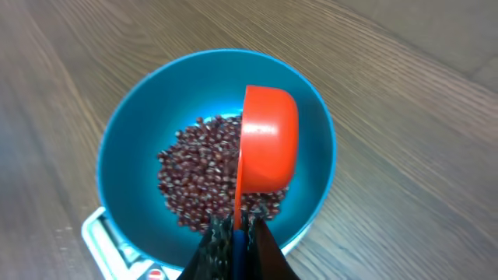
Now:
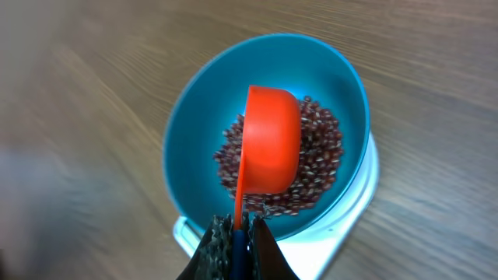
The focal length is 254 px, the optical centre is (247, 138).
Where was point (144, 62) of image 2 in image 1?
[98, 20]
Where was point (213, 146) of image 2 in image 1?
[159, 145]
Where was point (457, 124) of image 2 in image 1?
[385, 187]
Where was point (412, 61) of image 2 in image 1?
[365, 120]
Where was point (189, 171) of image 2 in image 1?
[127, 166]
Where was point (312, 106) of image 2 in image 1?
hidden
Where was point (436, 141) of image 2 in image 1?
[367, 197]
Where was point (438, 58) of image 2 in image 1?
[384, 125]
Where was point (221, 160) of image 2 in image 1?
[165, 162]
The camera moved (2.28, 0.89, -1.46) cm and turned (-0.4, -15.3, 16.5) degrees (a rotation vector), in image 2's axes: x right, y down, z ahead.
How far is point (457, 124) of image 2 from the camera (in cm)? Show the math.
Match in image 1: (385, 187)
Lens distortion: small
Without the rotation = (385, 187) rotated by (0.4, 15.3, -16.5) degrees = (501, 134)
Parallax in x = 501 − 457 = 44 px
Pixels from centre = 501 − 247 = 254 px
Depth = (focal length × move right − pixels from centre × move ahead) ÷ parallax = (254 × 2.28 − 254 × (-1.46)) ÷ 44 = (579.12 − (-370.84)) ÷ 44 = 949.96 ÷ 44 = 21.6 cm
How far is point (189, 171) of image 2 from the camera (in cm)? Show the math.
Match in image 1: (127, 166)
Lens distortion: small
Without the rotation = (127, 166) rotated by (0.4, 15.3, -16.5) degrees = (213, 183)
Parallax in x = 213 − 189 = 24 px
Pixels from centre = 213 − 247 = -34 px
Depth = (focal length × move right − pixels from centre × move ahead) ÷ parallax = (254 × 2.28 − (-34) × (-1.46)) ÷ 24 = (579.12 − 49.64) ÷ 24 = 529.48 ÷ 24 = 22.1 cm
